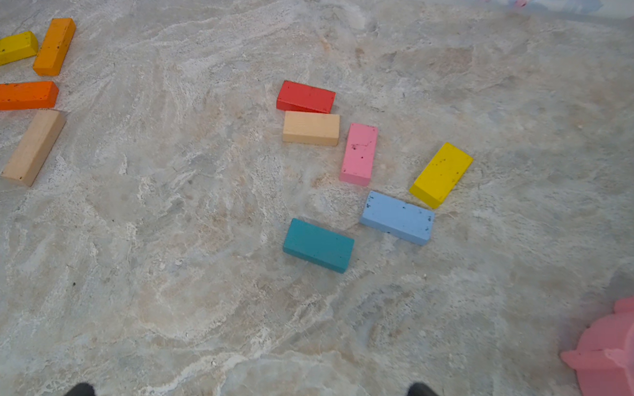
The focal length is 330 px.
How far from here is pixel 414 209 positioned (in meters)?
0.331

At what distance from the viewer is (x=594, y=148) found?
0.401 m

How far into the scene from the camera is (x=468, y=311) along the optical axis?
310 millimetres

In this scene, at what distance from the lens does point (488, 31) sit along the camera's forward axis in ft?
1.540

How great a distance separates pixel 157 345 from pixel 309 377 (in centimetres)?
13.3

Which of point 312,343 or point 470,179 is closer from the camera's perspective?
point 312,343

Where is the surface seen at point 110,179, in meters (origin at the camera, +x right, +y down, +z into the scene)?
(-0.225, -0.020, 0.322)

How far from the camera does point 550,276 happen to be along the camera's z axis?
1.092 ft

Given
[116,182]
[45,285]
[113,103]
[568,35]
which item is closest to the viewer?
[45,285]

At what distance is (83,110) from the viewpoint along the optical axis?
0.356 meters

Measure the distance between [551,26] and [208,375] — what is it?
1.805ft

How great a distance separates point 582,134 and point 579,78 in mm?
76

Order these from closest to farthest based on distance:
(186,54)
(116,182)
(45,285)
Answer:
(45,285) < (116,182) < (186,54)

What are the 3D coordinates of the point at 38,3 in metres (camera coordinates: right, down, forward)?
(-0.413, -0.273, 0.429)

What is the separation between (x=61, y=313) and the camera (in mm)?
258

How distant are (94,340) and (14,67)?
370 mm

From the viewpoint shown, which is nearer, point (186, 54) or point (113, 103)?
point (113, 103)

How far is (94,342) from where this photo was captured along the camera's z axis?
0.253m

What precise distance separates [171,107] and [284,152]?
14.8 centimetres

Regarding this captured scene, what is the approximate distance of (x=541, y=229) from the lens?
0.353 metres

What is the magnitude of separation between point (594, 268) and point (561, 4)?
13.77 inches

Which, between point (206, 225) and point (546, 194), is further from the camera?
point (546, 194)

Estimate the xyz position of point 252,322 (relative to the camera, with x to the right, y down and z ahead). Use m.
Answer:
(-0.058, 0.103, 0.280)
